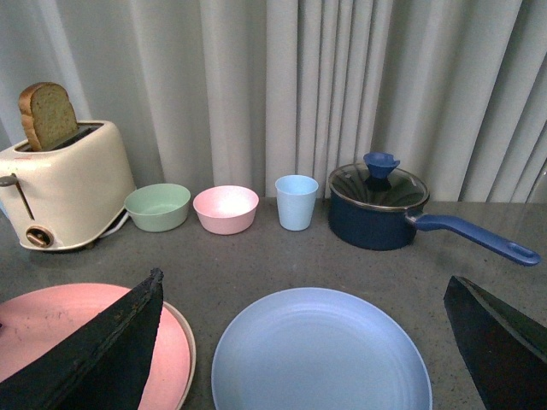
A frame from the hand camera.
[request] At what distance from the camera does the surface at (238, 295) appear?
[A] 18.7 in
[B] 9.4 in
[reply] [A]
[request] At what distance from the camera does the surface at (263, 315) appear?
[A] 16.5 in
[B] 10.8 in
[reply] [A]
[request] At what distance from the camera does the surface at (173, 181) appear?
[A] 86.8 in
[B] 28.1 in
[C] 49.4 in
[reply] [B]
